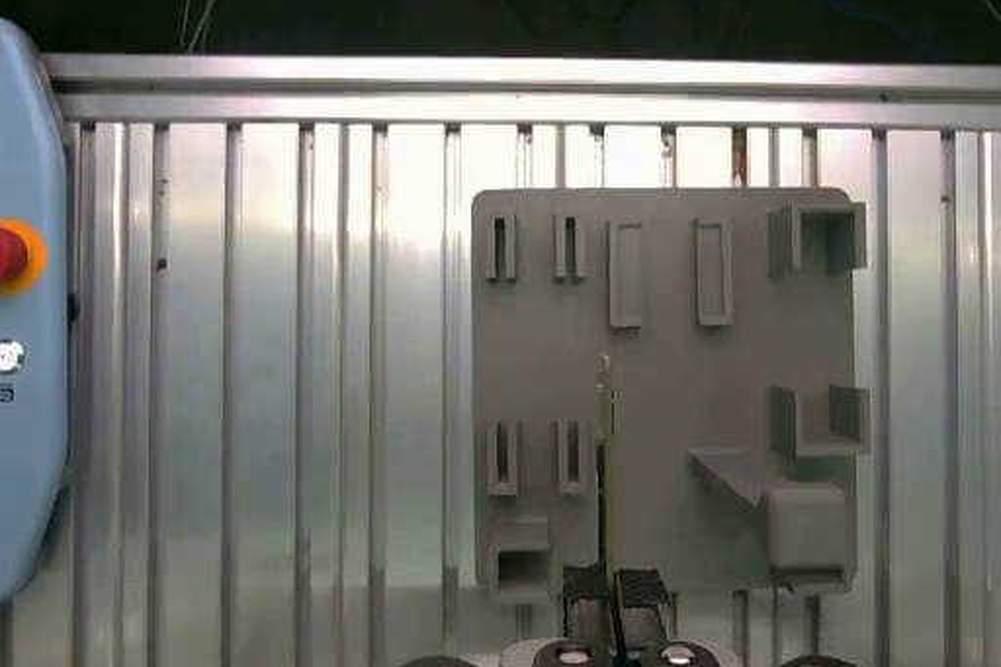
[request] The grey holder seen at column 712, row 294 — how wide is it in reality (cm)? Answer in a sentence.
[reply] The breadth of the grey holder seen at column 712, row 294 is about 20.0 cm.
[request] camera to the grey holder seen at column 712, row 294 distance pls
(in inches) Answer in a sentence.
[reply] The grey holder seen at column 712, row 294 has a depth from the camera of 16.2 in.
